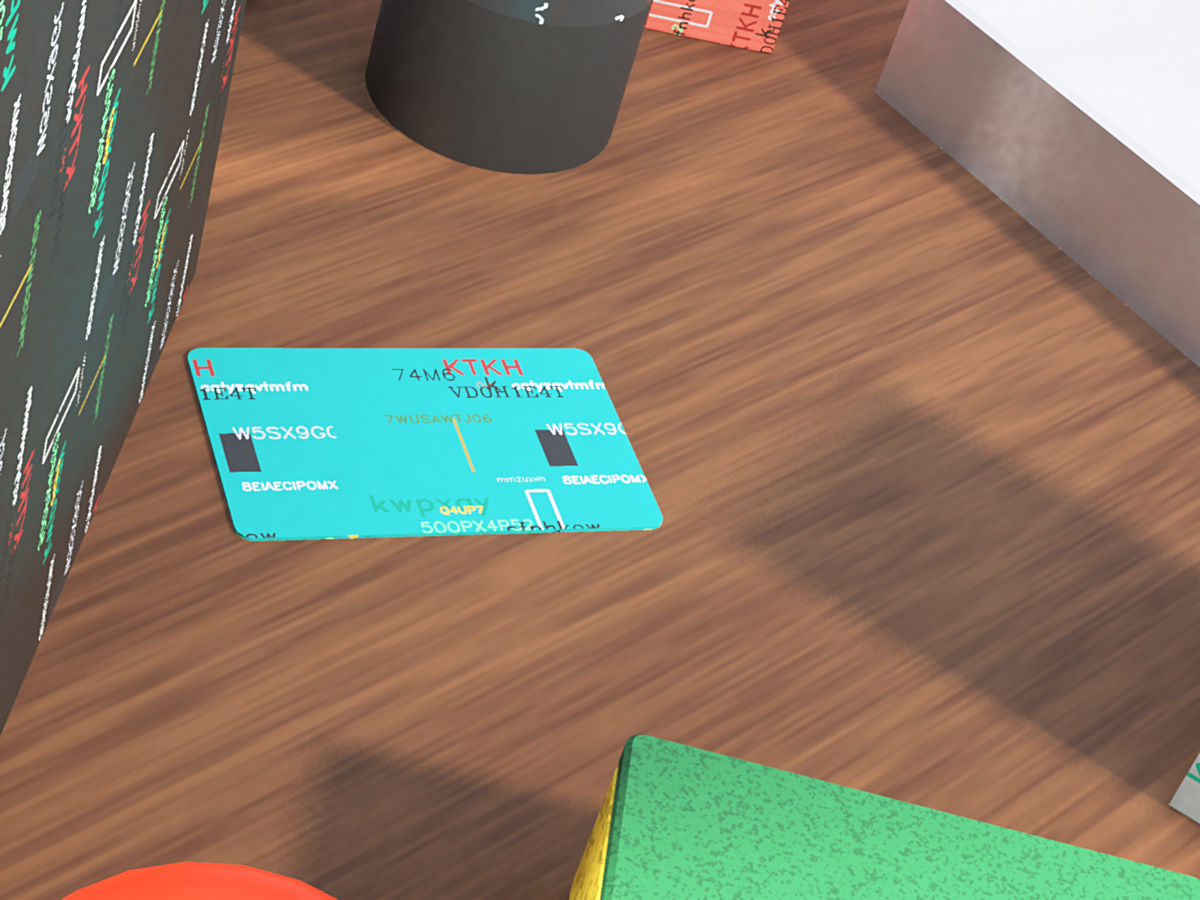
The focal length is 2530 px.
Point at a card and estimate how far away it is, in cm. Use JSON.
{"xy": [417, 442], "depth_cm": 49.6}
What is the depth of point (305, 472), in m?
0.481
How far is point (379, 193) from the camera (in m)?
0.557
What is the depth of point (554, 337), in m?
0.534
